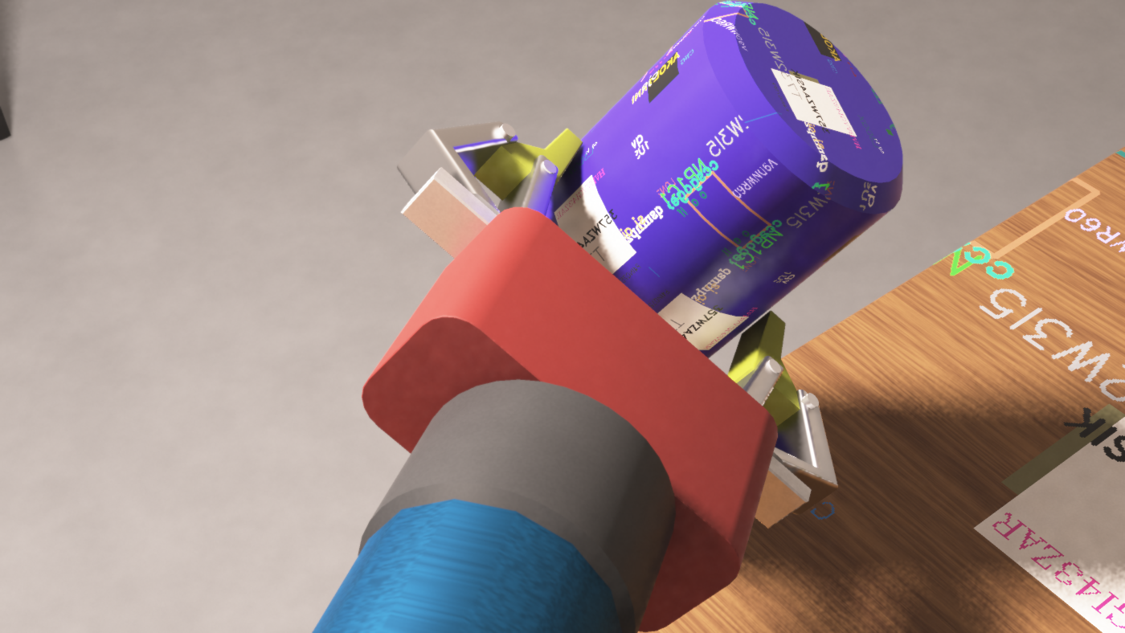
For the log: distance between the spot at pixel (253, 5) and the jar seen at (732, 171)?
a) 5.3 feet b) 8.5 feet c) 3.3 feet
a
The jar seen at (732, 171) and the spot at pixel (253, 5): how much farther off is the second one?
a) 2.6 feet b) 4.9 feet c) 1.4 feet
b
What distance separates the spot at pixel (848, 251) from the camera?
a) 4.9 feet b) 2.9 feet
a
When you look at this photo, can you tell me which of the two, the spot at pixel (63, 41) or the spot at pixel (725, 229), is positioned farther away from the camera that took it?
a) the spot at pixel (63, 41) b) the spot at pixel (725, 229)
a
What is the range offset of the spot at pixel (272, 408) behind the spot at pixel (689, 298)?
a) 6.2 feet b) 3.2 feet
b
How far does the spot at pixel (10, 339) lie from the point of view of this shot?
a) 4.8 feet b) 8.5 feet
a
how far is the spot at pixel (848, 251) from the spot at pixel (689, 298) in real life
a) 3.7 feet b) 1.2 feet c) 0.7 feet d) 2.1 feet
a
